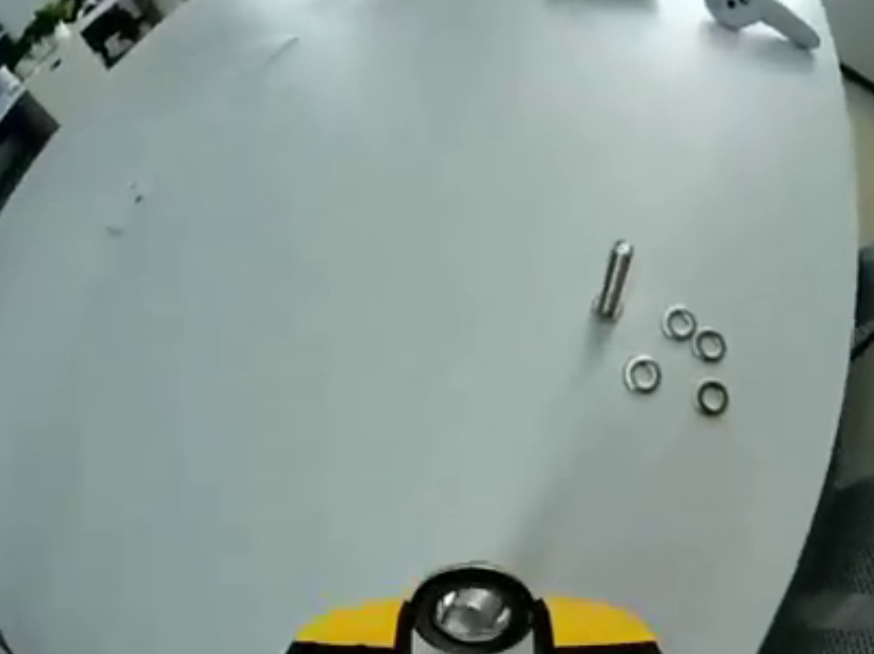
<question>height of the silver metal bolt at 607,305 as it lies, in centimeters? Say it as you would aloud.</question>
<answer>six centimetres</answer>
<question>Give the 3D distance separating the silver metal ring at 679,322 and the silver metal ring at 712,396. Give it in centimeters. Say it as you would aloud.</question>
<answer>four centimetres</answer>
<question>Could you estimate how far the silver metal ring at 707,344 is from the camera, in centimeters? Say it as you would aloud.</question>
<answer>twenty-two centimetres</answer>
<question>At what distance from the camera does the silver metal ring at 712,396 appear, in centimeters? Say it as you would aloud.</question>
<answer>twenty-two centimetres</answer>
